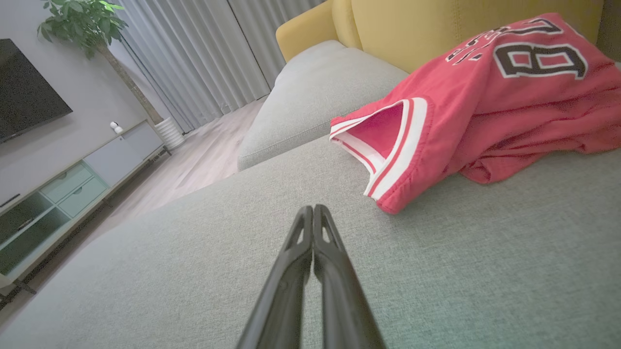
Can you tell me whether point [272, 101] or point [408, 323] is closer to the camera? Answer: Point [408, 323]
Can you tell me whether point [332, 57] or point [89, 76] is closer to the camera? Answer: Point [332, 57]
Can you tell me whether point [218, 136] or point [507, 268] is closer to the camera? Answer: Point [507, 268]
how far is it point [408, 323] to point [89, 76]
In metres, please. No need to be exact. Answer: 3.8 metres
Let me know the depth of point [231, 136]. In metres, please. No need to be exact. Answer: 2.5 metres
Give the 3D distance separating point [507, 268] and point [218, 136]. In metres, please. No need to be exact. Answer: 3.0 metres
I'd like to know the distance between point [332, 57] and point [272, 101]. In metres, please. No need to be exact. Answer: 0.5 metres
